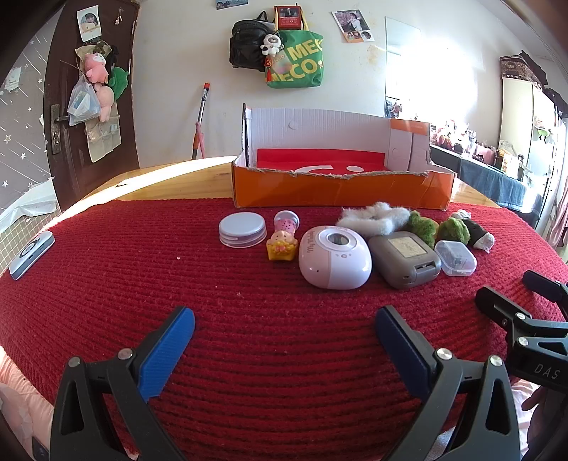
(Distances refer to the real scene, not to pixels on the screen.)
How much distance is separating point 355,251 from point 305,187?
0.104 meters

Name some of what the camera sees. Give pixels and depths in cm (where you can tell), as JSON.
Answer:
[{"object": "silver flat gadget", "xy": [31, 255]}, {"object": "round clear jar", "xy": [242, 230]}, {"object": "gray case", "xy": [405, 259], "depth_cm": 12.7}, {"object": "green bag", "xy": [294, 60], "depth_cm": 85.2}, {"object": "red knitted cloth", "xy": [248, 301], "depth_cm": 12.5}, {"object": "orange box", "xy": [341, 191], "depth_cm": 21.1}]

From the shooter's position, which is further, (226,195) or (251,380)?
(226,195)

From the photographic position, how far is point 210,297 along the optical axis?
12.8cm

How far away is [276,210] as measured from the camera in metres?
0.222

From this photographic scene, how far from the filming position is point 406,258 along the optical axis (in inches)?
4.98

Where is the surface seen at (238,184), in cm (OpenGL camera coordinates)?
(-4.6, 6.1, -21.0)

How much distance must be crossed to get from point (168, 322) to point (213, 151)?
1.423 meters

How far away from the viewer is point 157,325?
10.7 cm

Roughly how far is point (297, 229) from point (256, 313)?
9.4 centimetres

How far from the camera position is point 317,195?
21.6 centimetres

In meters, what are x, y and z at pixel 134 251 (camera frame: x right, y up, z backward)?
(-0.136, -0.005, -0.165)

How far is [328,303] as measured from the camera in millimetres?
124

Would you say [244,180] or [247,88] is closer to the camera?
[244,180]

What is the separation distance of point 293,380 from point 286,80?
1.293m

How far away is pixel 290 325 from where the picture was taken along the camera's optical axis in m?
0.112

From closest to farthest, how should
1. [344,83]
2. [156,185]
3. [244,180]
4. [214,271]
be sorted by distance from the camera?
1. [214,271]
2. [244,180]
3. [156,185]
4. [344,83]

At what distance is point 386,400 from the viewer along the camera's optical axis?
0.236 ft
